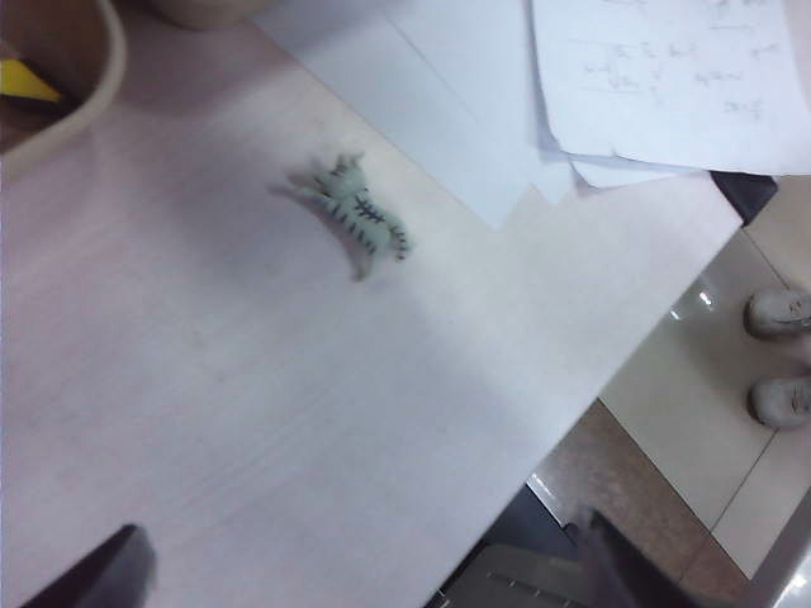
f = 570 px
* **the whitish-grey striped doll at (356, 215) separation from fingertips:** 0.190 meters
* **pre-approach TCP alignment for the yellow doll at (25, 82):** left: 0.145 meters / up: 0.047 meters
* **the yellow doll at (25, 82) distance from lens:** 0.224 meters
